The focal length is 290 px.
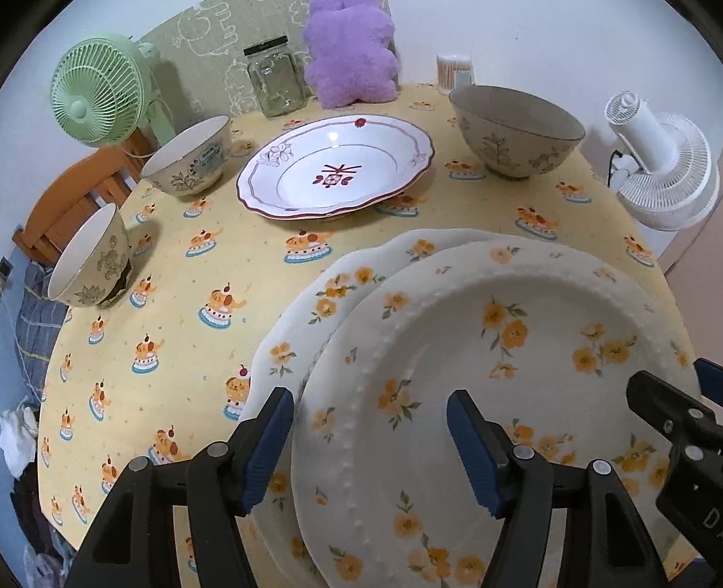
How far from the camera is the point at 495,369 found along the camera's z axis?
0.131 meters

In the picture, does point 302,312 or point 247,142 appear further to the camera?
point 247,142

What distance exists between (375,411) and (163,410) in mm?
162

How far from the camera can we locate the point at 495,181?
0.235m

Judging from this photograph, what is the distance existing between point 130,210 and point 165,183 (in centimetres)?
18.3

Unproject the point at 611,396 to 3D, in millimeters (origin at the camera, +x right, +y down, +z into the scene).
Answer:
(132, 51, 104)

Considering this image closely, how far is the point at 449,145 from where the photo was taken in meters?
0.277

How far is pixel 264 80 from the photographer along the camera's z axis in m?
0.341

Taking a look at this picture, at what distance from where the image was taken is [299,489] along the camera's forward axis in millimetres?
88

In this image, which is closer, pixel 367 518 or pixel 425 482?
pixel 367 518

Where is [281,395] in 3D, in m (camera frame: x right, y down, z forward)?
(-0.031, 0.039, 0.105)

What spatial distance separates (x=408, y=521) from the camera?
0.095m

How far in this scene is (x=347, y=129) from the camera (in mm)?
280

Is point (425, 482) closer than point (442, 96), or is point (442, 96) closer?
point (425, 482)

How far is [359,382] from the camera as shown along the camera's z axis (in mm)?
111

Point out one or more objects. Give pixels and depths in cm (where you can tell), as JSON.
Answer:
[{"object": "red-trimmed plate", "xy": [337, 175], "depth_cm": 25.7}, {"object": "yellow patterned cloth", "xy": [176, 270], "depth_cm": 23.5}, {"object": "glass jar", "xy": [276, 81]}, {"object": "purple plush", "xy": [351, 62]}, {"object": "large bowl", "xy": [517, 133], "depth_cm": 16.6}, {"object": "small container", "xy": [453, 71]}]

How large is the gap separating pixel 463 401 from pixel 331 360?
0.185 feet

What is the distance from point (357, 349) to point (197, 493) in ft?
0.274
